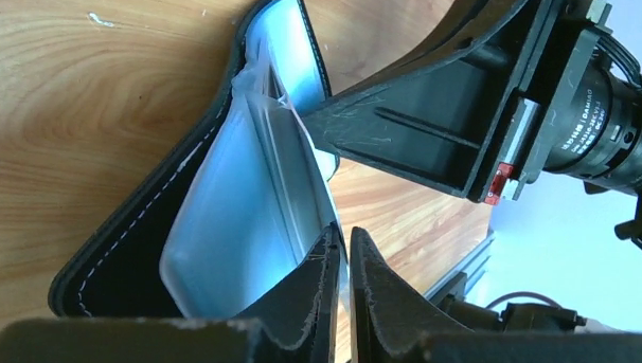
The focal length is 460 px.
[INFO] nearest pick (the spot at (x=9, y=60), the spot at (x=535, y=120)): The spot at (x=9, y=60).
[INFO] Euclidean distance the spot at (x=9, y=60) to the spot at (x=618, y=144): 24 centimetres.
[INFO] measured depth of the spot at (x=618, y=144): 21 centimetres.
[INFO] lens-to-spot at (x=201, y=53) distance: 16 centimetres.
[INFO] closer one (the spot at (x=157, y=33), the spot at (x=323, y=105)): The spot at (x=157, y=33).
[INFO] the spot at (x=475, y=279) distance from viewpoint: 69 centimetres.
[INFO] the spot at (x=535, y=120) distance from the spot at (x=323, y=105): 9 centimetres.
